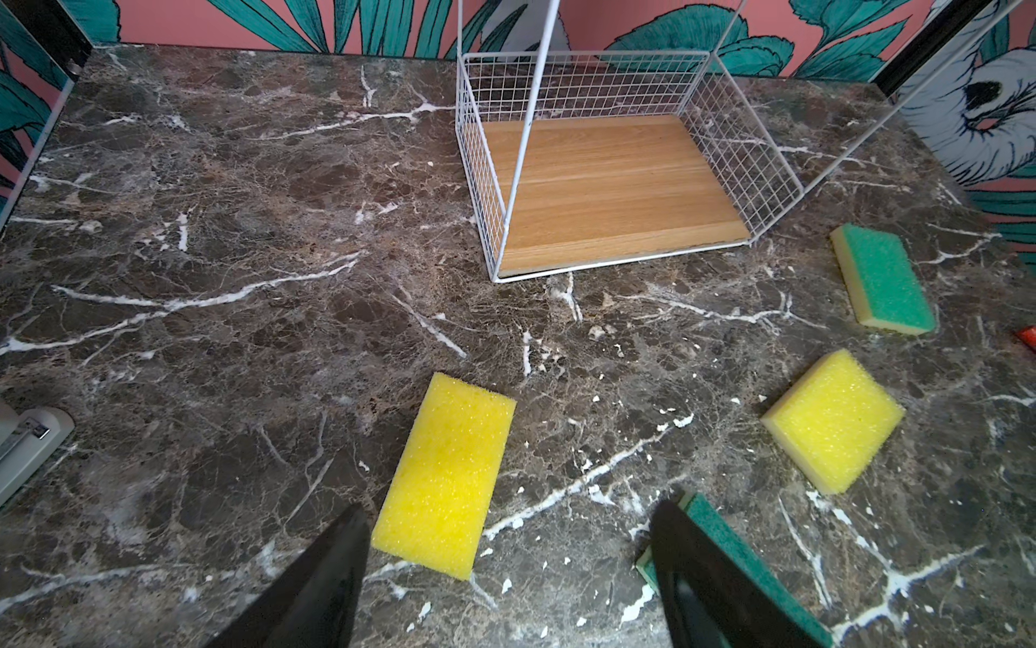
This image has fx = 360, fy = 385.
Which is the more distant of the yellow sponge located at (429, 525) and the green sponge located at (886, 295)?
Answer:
the green sponge
